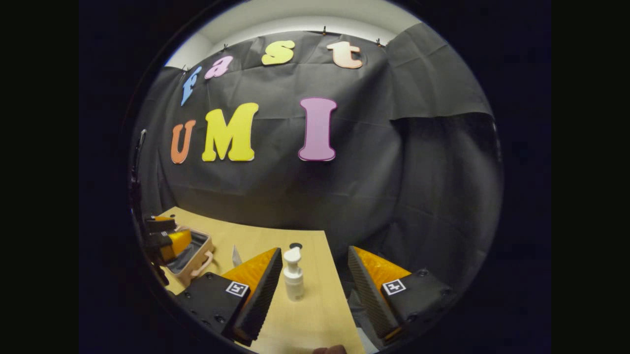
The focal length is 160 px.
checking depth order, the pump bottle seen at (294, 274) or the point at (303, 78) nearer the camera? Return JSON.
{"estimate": "pump bottle seen at (294, 274)"}

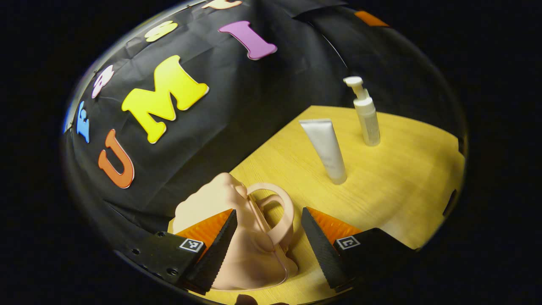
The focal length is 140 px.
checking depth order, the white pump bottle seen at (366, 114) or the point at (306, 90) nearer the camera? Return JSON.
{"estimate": "white pump bottle seen at (366, 114)"}

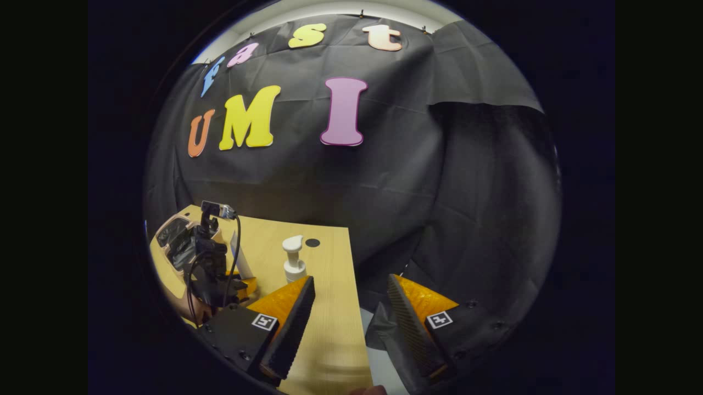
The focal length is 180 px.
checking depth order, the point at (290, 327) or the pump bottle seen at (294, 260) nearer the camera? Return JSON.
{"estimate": "point at (290, 327)"}

